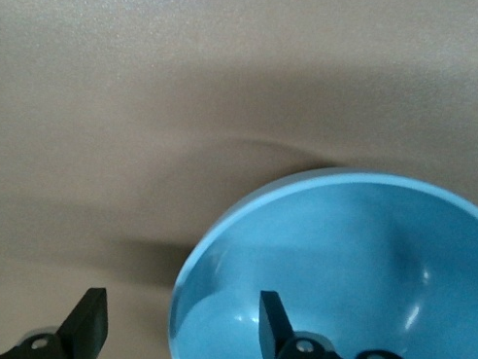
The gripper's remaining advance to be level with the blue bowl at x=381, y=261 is 2.5 centimeters.
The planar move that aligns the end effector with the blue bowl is 9.8 centimeters to the right and 1.8 centimeters up.
